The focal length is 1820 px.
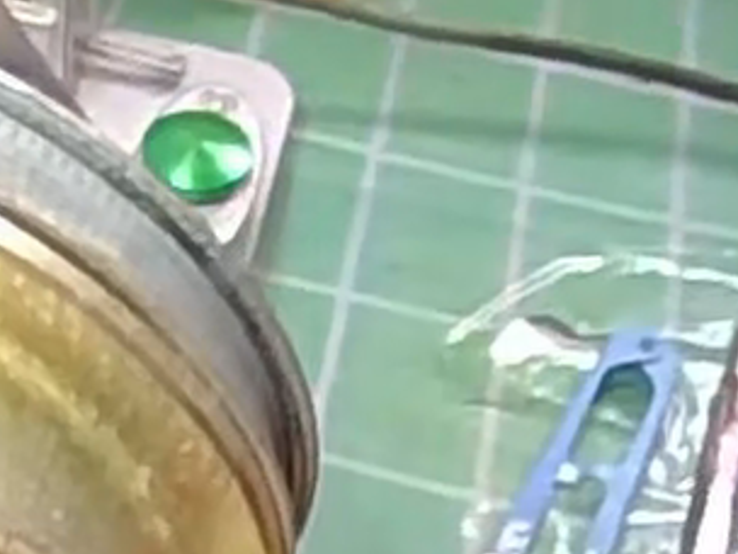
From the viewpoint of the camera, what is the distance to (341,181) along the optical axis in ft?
1.510

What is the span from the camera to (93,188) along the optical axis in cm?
18.1

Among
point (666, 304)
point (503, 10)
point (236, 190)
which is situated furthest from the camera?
point (503, 10)

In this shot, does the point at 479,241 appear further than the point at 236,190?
Yes

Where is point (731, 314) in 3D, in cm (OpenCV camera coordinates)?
(8.7, 0.9, 45.2)

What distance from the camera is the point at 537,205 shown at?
0.465 metres

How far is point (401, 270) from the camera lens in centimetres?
44.0

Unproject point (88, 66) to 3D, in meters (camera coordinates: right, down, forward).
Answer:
(-0.068, -0.051, 0.439)

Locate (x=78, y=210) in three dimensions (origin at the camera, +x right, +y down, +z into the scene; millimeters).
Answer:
(-29, -7, 179)

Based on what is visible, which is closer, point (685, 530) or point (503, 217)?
point (685, 530)

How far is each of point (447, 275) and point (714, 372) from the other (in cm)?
6.6

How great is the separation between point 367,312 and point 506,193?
5.8 centimetres

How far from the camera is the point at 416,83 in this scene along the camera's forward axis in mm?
485

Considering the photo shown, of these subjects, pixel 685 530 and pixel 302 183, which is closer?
pixel 685 530

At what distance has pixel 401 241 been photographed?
44.6 cm

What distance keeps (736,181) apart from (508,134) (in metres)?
0.060

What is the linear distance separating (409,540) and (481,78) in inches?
6.06

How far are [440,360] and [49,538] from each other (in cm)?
25.5

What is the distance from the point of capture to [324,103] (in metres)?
0.476

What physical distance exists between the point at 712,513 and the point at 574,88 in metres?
0.129

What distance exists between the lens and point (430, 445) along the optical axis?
410 millimetres

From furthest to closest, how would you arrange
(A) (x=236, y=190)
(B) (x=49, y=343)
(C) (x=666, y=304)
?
(C) (x=666, y=304) → (A) (x=236, y=190) → (B) (x=49, y=343)

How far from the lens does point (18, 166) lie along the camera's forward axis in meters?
0.177
